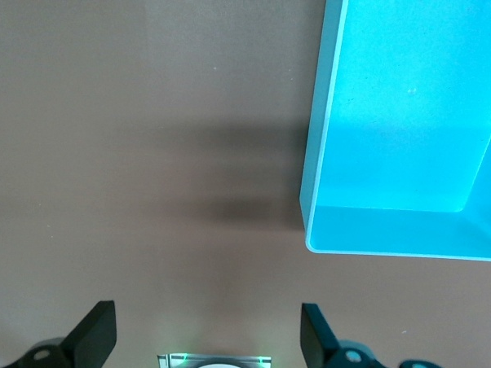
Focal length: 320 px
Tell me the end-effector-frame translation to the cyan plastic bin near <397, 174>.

right 22.4 cm, up 6.0 cm and forward 24.3 cm

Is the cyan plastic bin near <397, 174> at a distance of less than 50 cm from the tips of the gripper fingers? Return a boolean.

true

